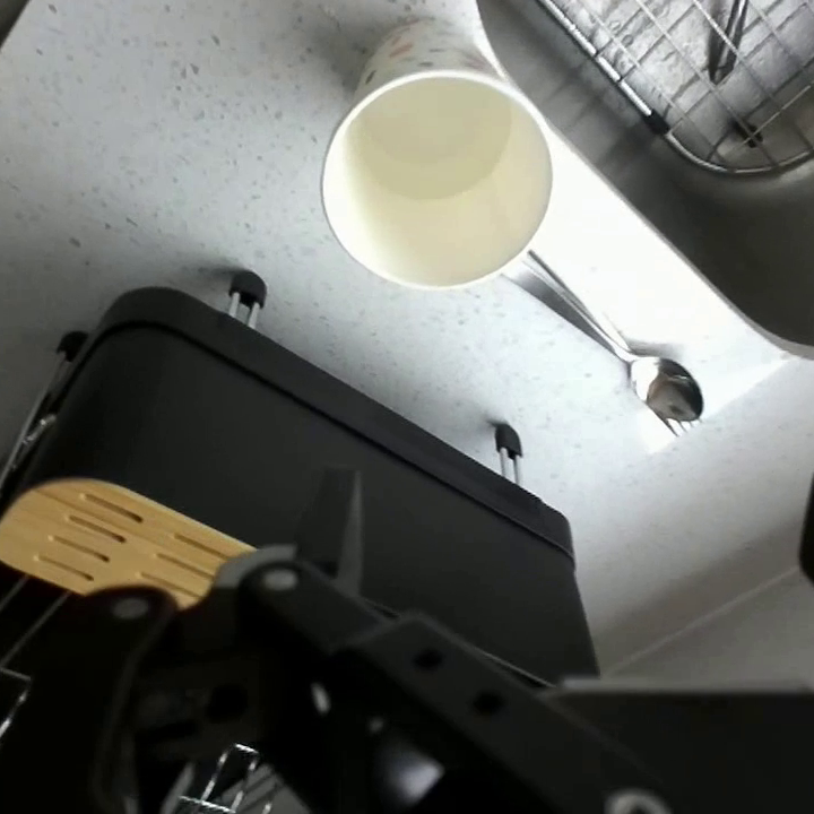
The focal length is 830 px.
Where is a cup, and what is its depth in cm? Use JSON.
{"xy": [436, 162], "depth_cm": 38.3}
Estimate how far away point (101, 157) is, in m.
0.410
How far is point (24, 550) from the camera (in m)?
0.314
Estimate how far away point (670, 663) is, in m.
0.700
